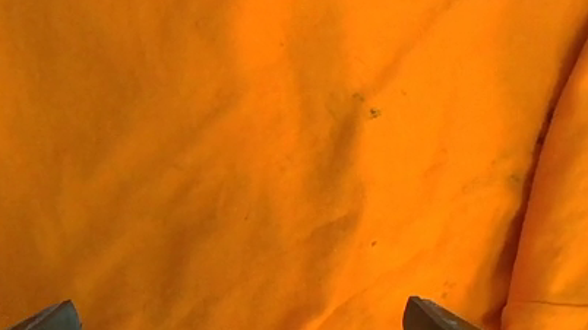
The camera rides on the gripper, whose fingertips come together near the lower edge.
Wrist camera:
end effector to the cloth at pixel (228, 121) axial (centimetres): 5.8
